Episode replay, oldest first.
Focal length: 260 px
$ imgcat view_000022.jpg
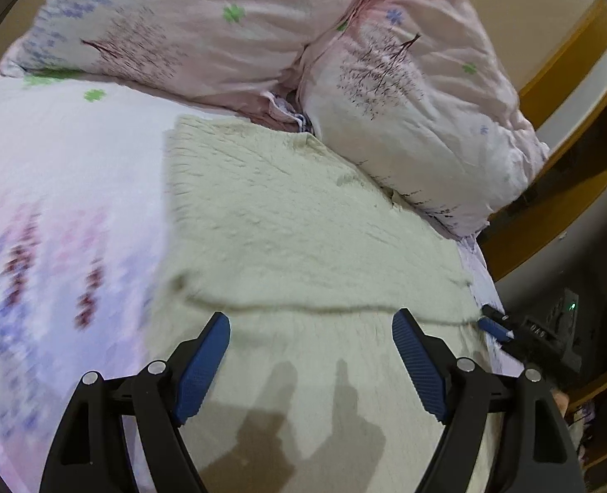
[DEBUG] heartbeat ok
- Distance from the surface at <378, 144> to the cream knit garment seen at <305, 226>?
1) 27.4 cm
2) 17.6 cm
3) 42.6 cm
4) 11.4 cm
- 2) 17.6 cm
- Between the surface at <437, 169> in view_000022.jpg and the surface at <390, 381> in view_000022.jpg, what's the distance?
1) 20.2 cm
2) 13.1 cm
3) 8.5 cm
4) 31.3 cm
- 4) 31.3 cm
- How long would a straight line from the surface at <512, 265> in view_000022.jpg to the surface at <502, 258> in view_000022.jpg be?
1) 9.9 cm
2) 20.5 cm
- 1) 9.9 cm
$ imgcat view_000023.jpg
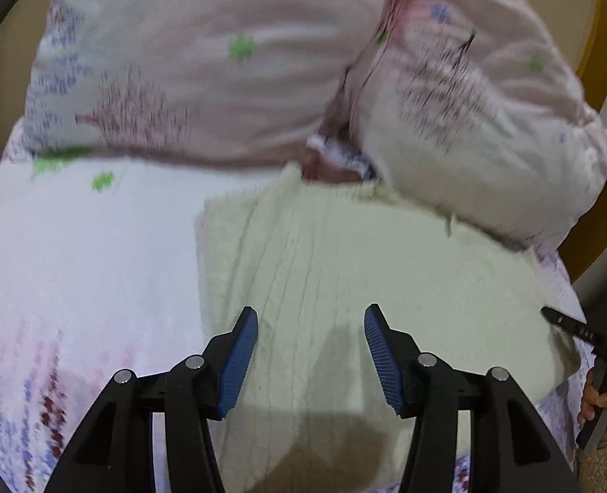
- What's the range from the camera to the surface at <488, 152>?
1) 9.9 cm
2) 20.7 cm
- 2) 20.7 cm
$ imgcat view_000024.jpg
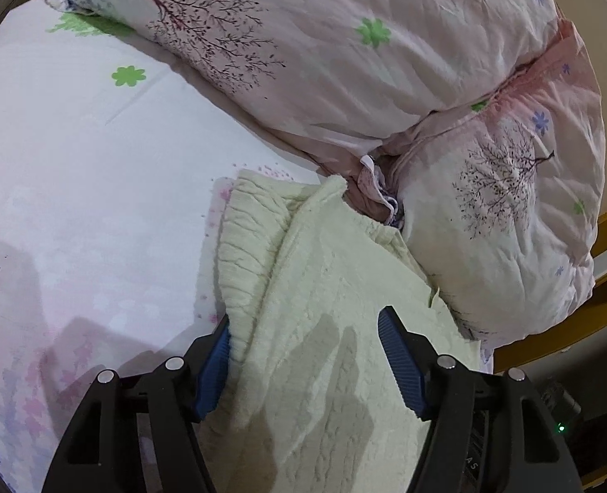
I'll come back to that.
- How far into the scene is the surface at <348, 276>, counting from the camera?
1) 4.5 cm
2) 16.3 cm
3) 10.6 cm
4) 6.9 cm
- 2) 16.3 cm
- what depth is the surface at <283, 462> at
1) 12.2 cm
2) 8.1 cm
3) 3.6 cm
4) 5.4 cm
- 2) 8.1 cm
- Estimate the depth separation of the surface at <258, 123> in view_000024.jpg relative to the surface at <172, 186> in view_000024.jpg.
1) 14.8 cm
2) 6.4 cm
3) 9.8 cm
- 2) 6.4 cm
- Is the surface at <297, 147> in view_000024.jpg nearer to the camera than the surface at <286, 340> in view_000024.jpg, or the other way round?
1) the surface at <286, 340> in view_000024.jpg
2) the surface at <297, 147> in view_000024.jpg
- 1) the surface at <286, 340> in view_000024.jpg
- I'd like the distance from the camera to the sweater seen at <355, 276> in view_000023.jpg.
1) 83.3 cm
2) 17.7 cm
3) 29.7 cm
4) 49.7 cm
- 2) 17.7 cm
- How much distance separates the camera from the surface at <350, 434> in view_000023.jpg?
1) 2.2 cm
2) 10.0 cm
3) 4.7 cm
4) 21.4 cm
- 2) 10.0 cm
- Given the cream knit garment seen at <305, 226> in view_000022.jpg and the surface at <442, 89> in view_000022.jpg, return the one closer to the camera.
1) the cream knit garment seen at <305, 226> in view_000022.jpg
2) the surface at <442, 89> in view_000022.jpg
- 1) the cream knit garment seen at <305, 226> in view_000022.jpg
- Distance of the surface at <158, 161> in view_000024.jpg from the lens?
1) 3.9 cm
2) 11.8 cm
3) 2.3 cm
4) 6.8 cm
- 2) 11.8 cm
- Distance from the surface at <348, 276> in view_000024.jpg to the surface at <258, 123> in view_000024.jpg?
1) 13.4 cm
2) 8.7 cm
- 1) 13.4 cm
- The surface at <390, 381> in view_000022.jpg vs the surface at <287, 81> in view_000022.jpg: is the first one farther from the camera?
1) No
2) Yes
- 1) No
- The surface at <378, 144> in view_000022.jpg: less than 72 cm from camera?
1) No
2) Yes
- 2) Yes
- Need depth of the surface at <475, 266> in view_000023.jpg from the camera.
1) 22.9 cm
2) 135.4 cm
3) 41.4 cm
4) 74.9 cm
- 1) 22.9 cm
